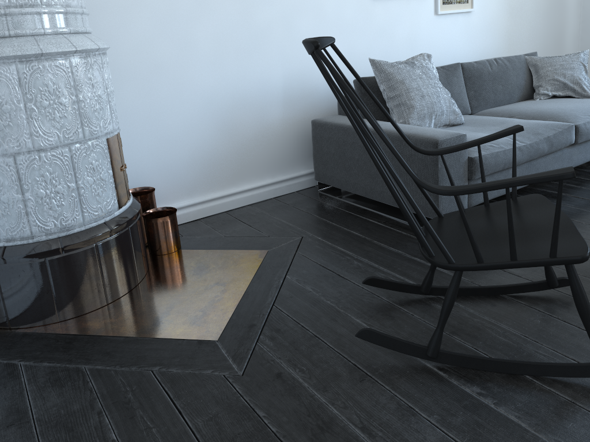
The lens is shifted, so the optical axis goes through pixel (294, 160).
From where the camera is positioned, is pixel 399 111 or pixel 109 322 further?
pixel 399 111

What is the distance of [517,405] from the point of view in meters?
1.37

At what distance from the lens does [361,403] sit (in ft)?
4.68

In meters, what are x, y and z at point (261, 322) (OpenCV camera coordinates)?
(-0.12, 0.60, 1.87)

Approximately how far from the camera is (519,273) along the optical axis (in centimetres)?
207

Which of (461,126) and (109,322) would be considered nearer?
(109,322)

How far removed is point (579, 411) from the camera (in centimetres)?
133

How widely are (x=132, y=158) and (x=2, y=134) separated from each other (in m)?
0.96

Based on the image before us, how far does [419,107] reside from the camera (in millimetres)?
2912

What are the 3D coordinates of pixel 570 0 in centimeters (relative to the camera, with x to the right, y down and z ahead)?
(264, -153, 485)

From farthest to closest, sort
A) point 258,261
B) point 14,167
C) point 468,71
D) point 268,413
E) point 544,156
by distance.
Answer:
point 468,71, point 544,156, point 258,261, point 14,167, point 268,413

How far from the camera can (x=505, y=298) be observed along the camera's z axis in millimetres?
1893

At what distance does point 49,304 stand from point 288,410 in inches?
42.7

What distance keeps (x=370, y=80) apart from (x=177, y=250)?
1.52 m

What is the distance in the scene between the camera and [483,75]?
3661mm

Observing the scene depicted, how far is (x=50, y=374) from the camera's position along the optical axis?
1.67 metres

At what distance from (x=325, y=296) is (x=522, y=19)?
141 inches

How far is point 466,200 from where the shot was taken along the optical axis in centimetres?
256

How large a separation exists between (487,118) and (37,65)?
8.50 feet

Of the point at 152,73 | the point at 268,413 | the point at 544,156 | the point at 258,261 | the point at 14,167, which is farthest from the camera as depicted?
the point at 544,156

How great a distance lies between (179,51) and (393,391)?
206cm

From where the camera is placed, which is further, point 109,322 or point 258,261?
point 258,261

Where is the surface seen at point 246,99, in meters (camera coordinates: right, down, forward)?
(-0.29, -0.37, 3.07)
